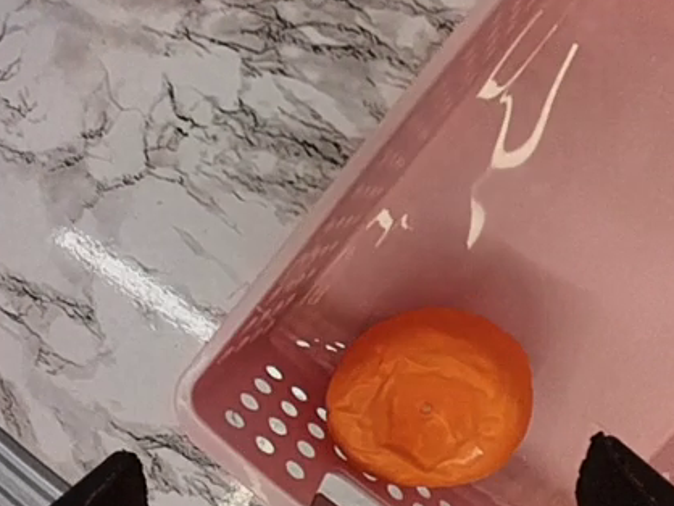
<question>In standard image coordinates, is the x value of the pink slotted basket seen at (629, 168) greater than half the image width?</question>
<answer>yes</answer>
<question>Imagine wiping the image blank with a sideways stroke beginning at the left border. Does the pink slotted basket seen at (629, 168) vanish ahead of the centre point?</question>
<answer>no</answer>
